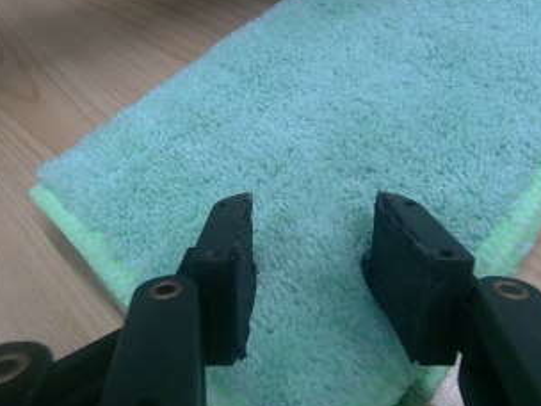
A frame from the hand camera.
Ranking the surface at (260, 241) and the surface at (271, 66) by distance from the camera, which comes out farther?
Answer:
the surface at (271, 66)
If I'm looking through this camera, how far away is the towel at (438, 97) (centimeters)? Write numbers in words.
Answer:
thirteen centimetres
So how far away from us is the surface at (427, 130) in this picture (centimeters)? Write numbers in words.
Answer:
twelve centimetres
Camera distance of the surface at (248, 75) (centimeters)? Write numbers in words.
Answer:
fifteen centimetres
